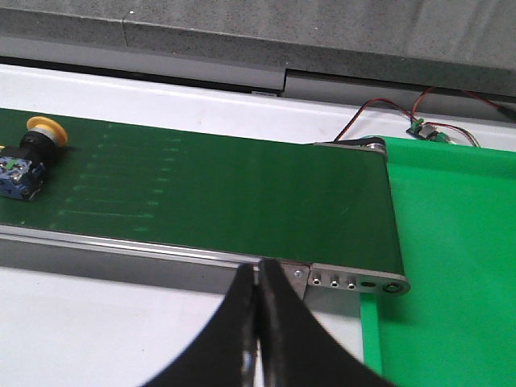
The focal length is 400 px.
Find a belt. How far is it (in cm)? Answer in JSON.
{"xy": [242, 193], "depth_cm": 37.2}
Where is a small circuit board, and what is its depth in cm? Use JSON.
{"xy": [423, 129], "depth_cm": 55.0}
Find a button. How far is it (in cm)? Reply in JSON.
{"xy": [27, 159], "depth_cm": 35.0}
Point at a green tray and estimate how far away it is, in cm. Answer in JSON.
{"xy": [451, 258], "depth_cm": 41.5}
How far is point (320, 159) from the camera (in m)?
0.411
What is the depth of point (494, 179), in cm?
50.2
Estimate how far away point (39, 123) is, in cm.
37.9
